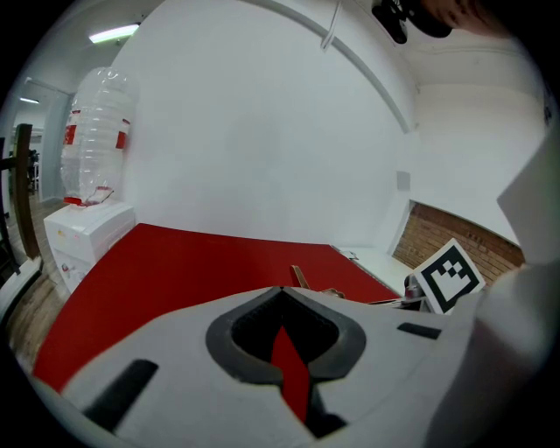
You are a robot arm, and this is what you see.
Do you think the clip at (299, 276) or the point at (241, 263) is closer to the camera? the clip at (299, 276)
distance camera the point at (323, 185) 75.4 centimetres
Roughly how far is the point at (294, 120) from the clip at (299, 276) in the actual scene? 69.2 centimetres
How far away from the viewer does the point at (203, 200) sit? 52.6 centimetres
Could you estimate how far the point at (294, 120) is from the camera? 55.4 centimetres
